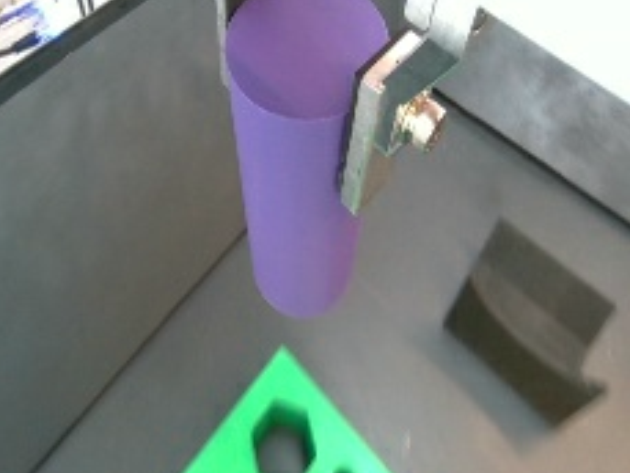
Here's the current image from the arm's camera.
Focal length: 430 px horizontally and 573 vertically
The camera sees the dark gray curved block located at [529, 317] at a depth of 17 inches.
